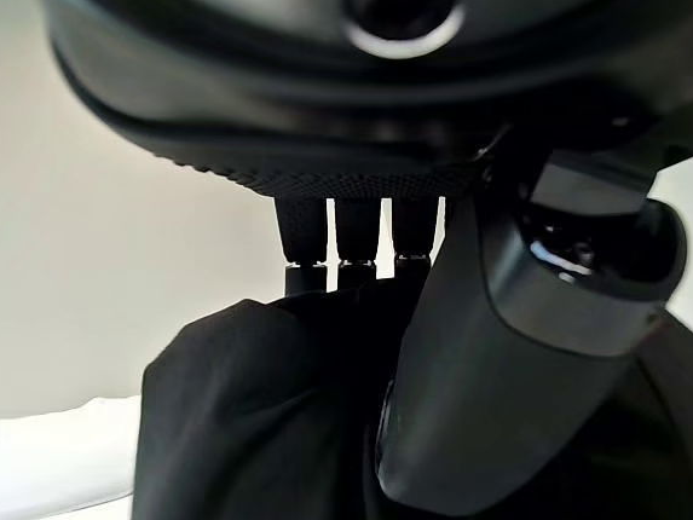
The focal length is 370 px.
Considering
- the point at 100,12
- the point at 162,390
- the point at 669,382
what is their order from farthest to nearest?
the point at 162,390
the point at 669,382
the point at 100,12

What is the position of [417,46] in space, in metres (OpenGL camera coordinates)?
(0.010, 0.029, -0.049)

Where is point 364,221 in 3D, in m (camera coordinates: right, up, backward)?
(0.007, 0.014, -0.137)

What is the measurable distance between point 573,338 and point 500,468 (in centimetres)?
3.3

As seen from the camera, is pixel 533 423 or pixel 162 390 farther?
pixel 162 390

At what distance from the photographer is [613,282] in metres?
0.053

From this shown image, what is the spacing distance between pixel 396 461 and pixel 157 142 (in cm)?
7.9

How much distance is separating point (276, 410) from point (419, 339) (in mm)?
41

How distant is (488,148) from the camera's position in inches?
2.44

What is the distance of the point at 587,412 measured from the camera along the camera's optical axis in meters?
0.065

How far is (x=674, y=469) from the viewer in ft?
0.203

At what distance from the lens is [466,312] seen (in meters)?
0.063

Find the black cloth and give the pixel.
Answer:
(252, 433)

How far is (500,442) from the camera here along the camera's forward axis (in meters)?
0.069

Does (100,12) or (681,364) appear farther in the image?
(681,364)

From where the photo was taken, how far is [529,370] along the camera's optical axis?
0.202 ft

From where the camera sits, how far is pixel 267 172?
8.3cm

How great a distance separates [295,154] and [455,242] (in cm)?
3.4
